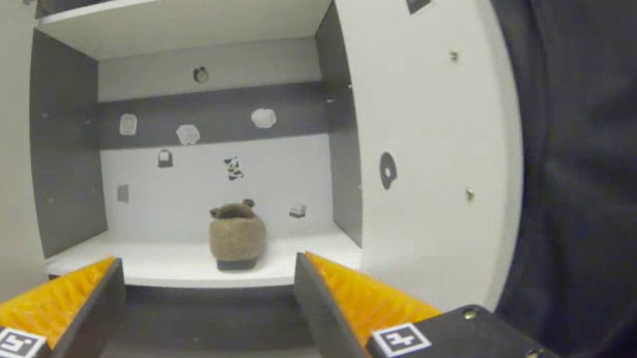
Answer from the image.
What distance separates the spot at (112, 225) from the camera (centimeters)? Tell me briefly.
Somewhere near 63.0 cm.
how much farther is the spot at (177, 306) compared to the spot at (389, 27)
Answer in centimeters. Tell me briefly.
37.3 cm more distance.
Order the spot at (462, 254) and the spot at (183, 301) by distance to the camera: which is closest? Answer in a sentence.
It's the spot at (462, 254).
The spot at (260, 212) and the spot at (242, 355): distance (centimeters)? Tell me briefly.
Around 33.7 cm, point to point.
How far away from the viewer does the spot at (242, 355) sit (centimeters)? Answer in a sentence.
It's roughly 49.4 cm from the lens.
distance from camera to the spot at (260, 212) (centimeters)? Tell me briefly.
69.5 cm from the camera.
